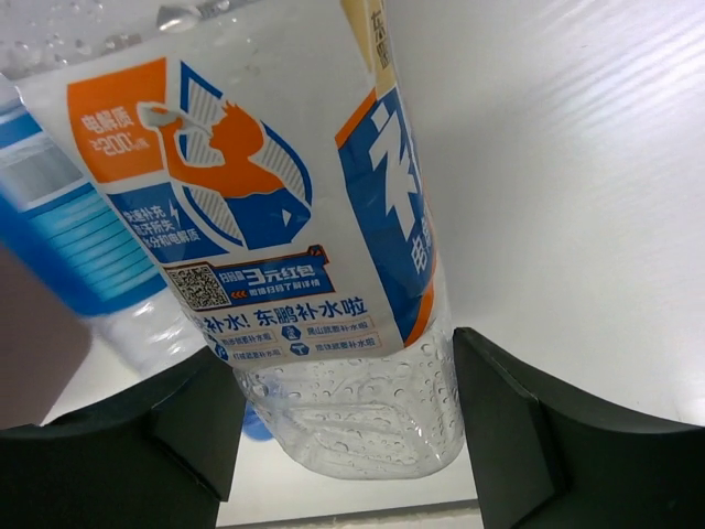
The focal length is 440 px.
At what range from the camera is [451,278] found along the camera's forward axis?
0.194 m

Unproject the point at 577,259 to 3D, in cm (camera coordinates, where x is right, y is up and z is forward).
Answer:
(8.8, 0.4, 17.6)

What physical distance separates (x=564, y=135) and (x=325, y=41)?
10.6cm

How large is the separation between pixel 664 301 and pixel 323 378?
156 mm

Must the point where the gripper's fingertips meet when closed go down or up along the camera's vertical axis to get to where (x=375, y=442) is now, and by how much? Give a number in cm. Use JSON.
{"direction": "down", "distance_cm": 3.2}

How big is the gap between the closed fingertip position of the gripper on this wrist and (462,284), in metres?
0.069

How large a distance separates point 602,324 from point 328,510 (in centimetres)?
33.5

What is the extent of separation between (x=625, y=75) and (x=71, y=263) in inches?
6.99

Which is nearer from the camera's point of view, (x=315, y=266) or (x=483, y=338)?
(x=315, y=266)

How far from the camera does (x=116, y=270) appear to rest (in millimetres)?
136

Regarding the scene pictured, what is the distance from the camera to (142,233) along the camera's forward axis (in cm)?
8.6

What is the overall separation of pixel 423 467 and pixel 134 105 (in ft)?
0.424

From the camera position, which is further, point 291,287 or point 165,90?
point 291,287

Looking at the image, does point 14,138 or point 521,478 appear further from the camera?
point 14,138

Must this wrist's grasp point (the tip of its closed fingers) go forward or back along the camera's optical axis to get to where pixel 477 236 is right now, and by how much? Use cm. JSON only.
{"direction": "forward", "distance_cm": 2.8}

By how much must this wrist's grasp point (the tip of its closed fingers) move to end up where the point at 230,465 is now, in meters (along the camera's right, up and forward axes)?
(-0.033, -0.033, -0.030)

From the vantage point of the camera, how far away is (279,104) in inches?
2.81

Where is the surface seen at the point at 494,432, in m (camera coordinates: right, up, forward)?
(0.032, -0.039, 0.102)

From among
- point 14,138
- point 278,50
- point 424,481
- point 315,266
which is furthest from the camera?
point 424,481

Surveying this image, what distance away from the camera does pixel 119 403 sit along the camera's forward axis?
0.270ft

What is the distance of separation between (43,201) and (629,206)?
0.624 ft

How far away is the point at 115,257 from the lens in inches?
5.27

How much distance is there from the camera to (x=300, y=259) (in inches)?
3.45

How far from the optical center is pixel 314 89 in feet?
0.232

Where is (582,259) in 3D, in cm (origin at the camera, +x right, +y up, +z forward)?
(9.0, 0.4, 17.5)

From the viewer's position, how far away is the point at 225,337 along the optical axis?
10.3 centimetres

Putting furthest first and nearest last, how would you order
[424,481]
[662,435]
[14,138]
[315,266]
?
[424,481] → [14,138] → [315,266] → [662,435]
